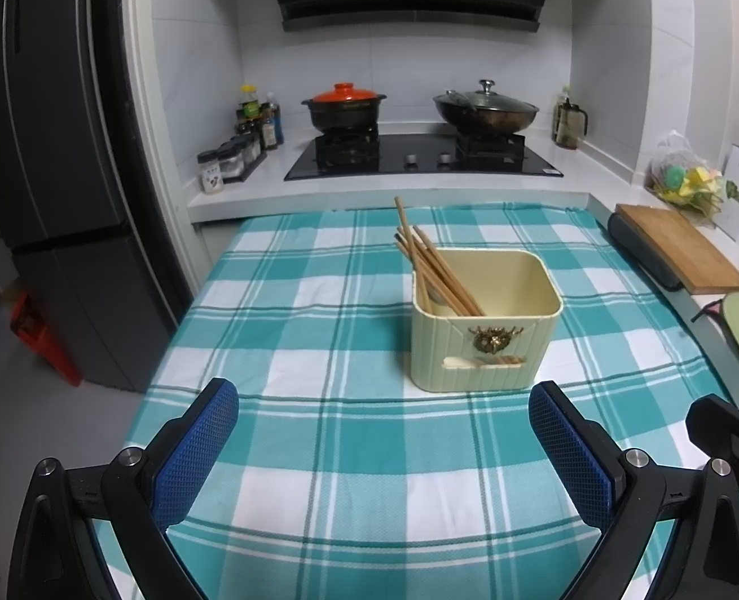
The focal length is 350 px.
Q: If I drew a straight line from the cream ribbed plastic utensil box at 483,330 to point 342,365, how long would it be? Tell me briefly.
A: Straight line: 19.6 cm.
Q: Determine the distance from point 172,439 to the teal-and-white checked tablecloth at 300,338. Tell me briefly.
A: approx 41.9 cm
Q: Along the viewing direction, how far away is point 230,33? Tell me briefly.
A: Roughly 86.6 cm from the viewpoint.
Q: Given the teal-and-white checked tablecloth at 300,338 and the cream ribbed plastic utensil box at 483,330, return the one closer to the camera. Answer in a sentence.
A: That would be the cream ribbed plastic utensil box.
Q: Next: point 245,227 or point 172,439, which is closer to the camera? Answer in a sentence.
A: Point 172,439 is in front.
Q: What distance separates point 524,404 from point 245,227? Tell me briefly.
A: Roughly 68.6 cm.
